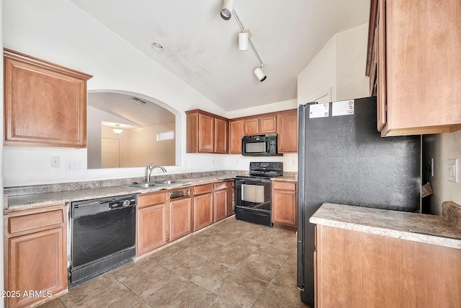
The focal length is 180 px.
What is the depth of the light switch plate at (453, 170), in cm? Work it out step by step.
Edge pixels: (453, 158), (453, 182)
Physical span ~ 12.6 cm
Apparent span = 182 - 158 = 24 px
Distance = focal length * physical span / apparent span = 180 * 12.6 / 24 = 94.5 cm
